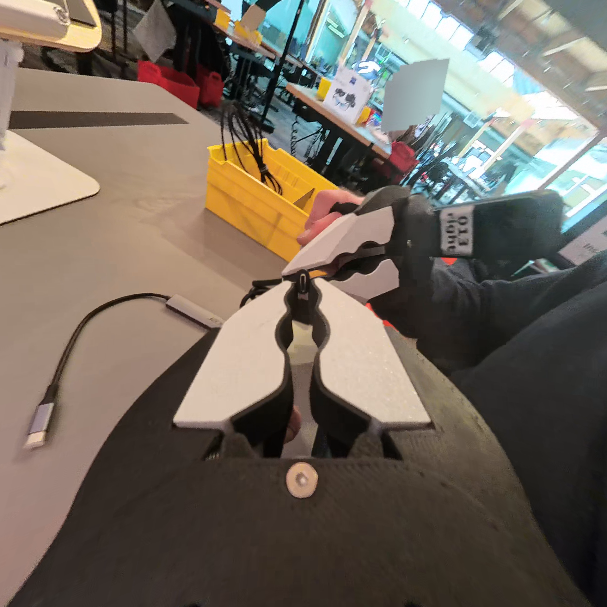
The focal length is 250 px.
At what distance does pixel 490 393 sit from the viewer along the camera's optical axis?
10.51 inches

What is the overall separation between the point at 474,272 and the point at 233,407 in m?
0.84

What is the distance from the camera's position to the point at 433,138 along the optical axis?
8.296 ft

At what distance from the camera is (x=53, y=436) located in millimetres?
189

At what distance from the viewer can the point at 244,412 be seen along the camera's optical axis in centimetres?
6.5

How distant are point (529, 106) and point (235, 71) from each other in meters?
5.18

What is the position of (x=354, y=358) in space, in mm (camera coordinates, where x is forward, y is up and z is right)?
(80, -17, 16)

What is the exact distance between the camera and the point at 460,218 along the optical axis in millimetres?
206

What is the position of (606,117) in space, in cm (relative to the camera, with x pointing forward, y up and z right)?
(400.9, 292.4, 476.5)

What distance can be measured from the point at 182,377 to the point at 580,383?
0.996 ft

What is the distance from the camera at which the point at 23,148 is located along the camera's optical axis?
35.0cm

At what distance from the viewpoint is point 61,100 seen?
1.553 ft

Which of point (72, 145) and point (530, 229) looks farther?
point (72, 145)

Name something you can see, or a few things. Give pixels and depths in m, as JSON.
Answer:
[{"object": "hub", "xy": [193, 310], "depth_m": 0.306}, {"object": "yellow bin", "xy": [249, 197], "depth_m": 0.415}, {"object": "silver plug", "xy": [40, 423], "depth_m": 0.186}, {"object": "table", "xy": [131, 203], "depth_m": 0.384}]

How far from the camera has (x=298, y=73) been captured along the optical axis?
4465 millimetres

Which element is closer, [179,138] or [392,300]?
[392,300]

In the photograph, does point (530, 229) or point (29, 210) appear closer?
point (530, 229)

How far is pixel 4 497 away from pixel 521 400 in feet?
1.32
